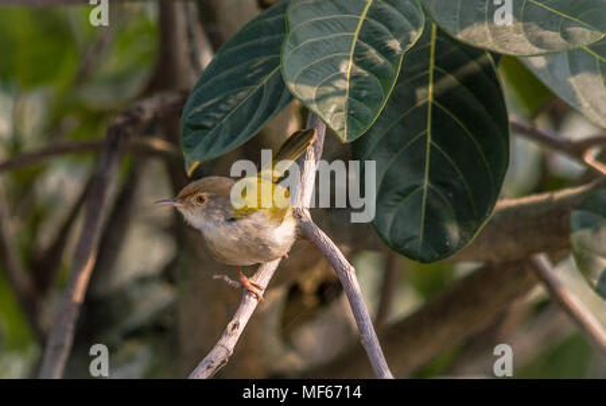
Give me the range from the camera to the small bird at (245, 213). That's 58.5 centimeters.
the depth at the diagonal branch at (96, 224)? It's about 69.4 centimeters away.
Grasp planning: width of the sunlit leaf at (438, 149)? My estimate is 7.8 centimeters.
